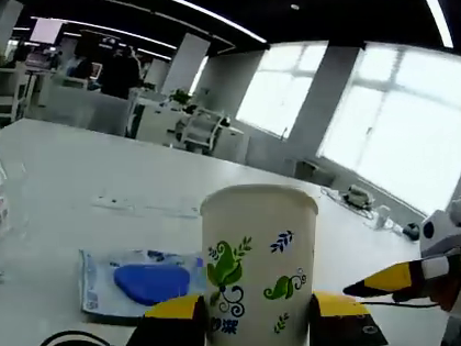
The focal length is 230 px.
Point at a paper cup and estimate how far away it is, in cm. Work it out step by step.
Location: (258, 229)
Edges: (206, 273), (312, 273)
Span in pixels = 312 − 206 = 106 px
Physical span ≈ 4.8 cm
Distance from the camera = focal length × physical span ÷ span in pixels = 230 × 4.8 ÷ 106 = 10.4 cm
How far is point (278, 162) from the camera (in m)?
1.677
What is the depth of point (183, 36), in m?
4.569
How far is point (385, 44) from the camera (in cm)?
222.0
